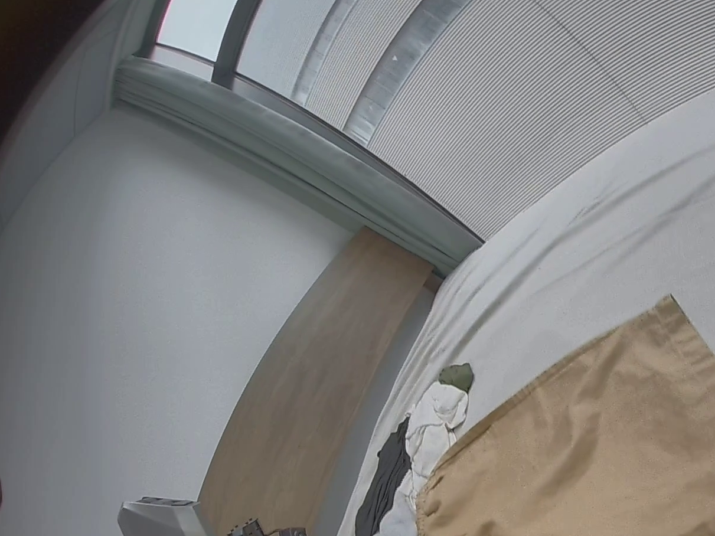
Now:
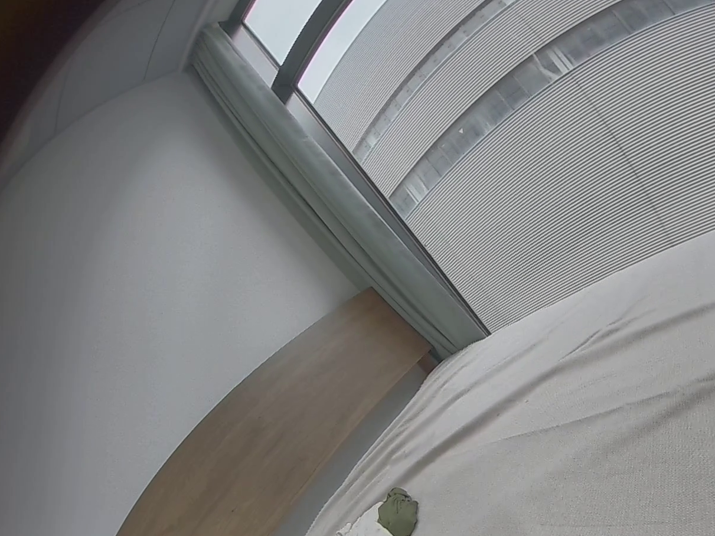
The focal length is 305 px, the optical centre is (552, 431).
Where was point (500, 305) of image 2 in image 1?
[488, 214]
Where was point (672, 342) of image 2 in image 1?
[641, 199]
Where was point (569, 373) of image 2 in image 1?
[568, 240]
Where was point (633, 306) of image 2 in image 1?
[610, 182]
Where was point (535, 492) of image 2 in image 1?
[561, 313]
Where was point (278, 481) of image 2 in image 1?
[333, 411]
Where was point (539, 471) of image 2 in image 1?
[561, 302]
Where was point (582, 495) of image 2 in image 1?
[593, 301]
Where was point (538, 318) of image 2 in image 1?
[529, 213]
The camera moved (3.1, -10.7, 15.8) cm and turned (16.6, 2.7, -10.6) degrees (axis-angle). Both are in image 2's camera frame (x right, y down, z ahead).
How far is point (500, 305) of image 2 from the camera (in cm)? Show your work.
Match in image 1: (488, 214)
Lens distortion: too large to triangulate
Depth ≈ 116.9 cm
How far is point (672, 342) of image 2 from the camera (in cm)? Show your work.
Match in image 1: (641, 199)
Lens distortion: too large to triangulate
Depth ≈ 37.4 cm
